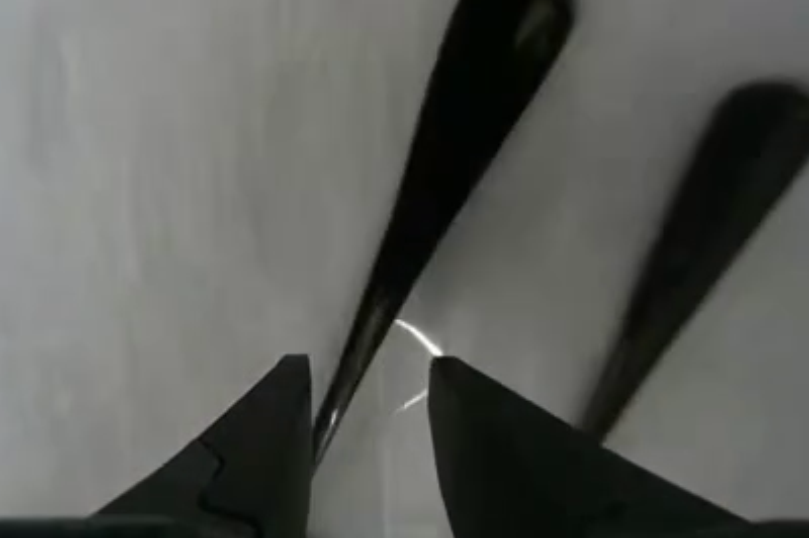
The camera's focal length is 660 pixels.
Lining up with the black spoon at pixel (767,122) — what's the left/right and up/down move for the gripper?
Right 2.4 inches / up 1.7 inches.
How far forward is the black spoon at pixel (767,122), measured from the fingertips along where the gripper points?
0.3 inches.
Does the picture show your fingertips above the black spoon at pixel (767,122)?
No.
